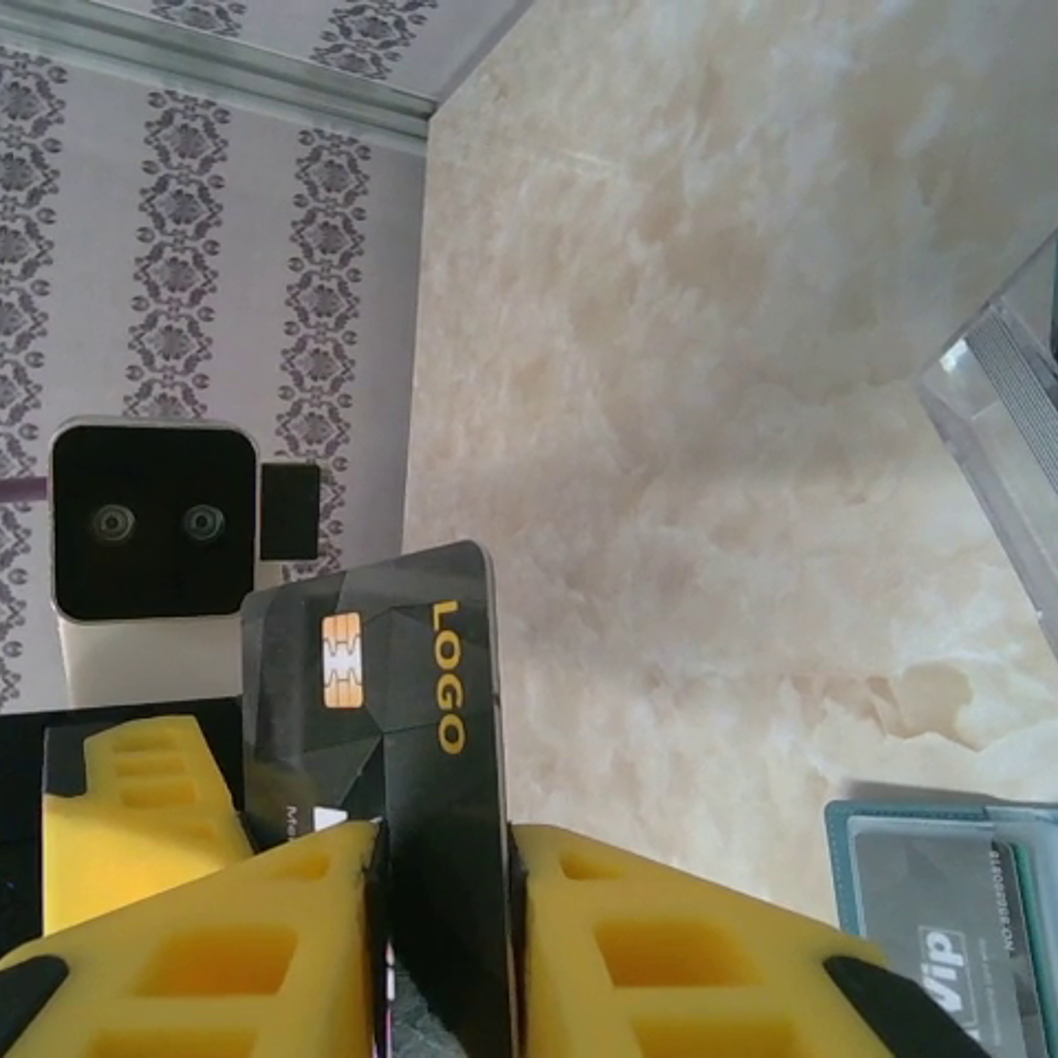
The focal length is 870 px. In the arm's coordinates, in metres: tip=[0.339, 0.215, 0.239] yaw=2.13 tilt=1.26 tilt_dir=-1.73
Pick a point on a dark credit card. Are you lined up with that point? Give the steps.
Dark credit card: pixel (402, 684)
Spot straight below the gripper: (451, 865)
Error right in the image ≈ 0.001 m
Error up in the image ≈ 0.019 m
Image right, in the arm's axes = (cos(yaw), sin(yaw)) = (cos(2.13), sin(2.13)) = (-0.531, 0.848)
Image up, in the arm's axes = (-sin(yaw), cos(yaw)) = (-0.848, -0.531)
Move = error right × image right + error up × image up = 0.001 × (-0.531, 0.848) + 0.019 × (-0.848, -0.531) = (-0.017, -0.009) m
New position = tip + move = (0.339, 0.215) + (-0.017, -0.009) = (0.322, 0.206) m
Distance to move = √((-0.017)² + (-0.009)²) = 0.019 m
Lined up (within 0.02 m)? 0.019 < 0.02, so yes
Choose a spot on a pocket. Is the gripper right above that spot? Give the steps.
Pocket: pixel (942, 948)
Spot straight below the gripper: (451, 865)
Error right in the image ≈ -0.115 m (measured in the arm's xy plane; from this camera angle, the point appears right of the landing spot)
Error up in the image ≈ -0.052 m
Image right, in the arm's axes = (cos(yaw), sin(yaw)) = (cos(2.13), sin(2.13)) = (-0.531, 0.848)
Image up, in the arm's axes = (-sin(yaw), cos(yaw)) = (-0.848, -0.531)
Move = error right × image right + error up × image up = -0.115 × (-0.531, 0.848) + (-0.052) × (-0.848, -0.531) = (0.105, -0.070) m
New position = tip + move = (0.339, 0.215) + (0.105, -0.070) = (0.444, 0.145) m
Distance to move = √(0.105² + (-0.070)²) = 0.126 m
Lined up (within 0.02 m)? 0.126 ≥ 0.02, so no
